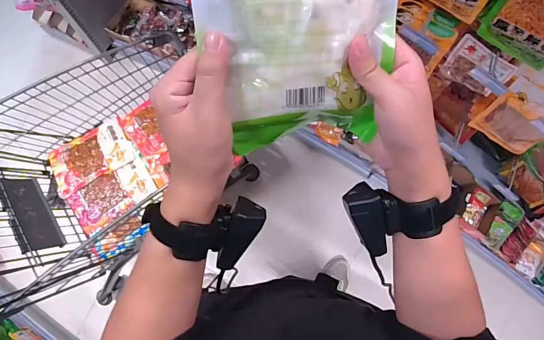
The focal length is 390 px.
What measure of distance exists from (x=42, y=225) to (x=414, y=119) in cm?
91.6

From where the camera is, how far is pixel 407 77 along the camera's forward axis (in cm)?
29.0

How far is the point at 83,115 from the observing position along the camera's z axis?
101.6 cm

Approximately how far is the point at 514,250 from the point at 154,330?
4.547 feet

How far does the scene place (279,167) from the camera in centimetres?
159.1

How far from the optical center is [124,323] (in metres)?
0.32

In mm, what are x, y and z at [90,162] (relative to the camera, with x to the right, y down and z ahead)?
(-522, -33, 1041)

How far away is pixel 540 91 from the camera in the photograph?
722 millimetres

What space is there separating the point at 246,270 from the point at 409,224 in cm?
112.1

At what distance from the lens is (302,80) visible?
28.4 cm

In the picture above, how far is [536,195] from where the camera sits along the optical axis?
3.948 ft

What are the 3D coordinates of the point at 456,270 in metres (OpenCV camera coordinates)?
(0.184, 0.091, 0.341)

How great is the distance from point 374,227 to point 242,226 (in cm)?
12.3

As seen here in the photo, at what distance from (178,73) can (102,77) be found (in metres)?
0.75

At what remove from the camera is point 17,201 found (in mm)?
825

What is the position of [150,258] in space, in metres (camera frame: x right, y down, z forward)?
(-0.105, 0.076, 0.318)

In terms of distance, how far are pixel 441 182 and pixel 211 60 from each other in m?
0.21

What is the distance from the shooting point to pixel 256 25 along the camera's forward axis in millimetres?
257
